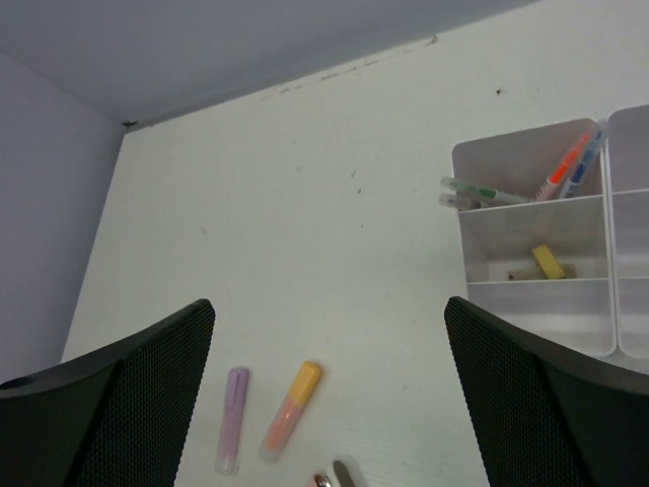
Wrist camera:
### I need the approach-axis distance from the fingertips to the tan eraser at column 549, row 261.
The gripper's remaining advance to be level with the tan eraser at column 549, row 261 is 0.124 m.

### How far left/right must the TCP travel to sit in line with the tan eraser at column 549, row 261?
The left-right offset of the tan eraser at column 549, row 261 with respect to the end effector is 0.183 m right.

